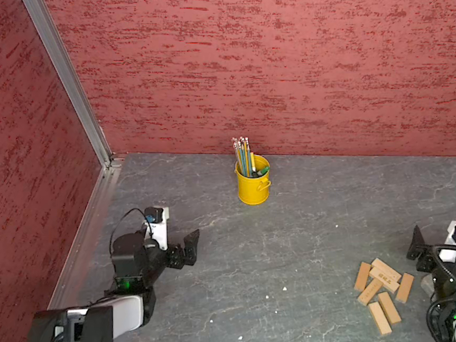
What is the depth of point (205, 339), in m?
0.87
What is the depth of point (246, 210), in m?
1.11
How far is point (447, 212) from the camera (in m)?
1.11
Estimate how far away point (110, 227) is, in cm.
106.8
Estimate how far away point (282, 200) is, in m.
1.14
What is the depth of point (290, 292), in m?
0.94
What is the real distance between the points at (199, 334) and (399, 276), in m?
0.51
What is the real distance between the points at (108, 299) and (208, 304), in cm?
34.7
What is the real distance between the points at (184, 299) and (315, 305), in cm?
31.8
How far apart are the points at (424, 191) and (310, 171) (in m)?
0.35
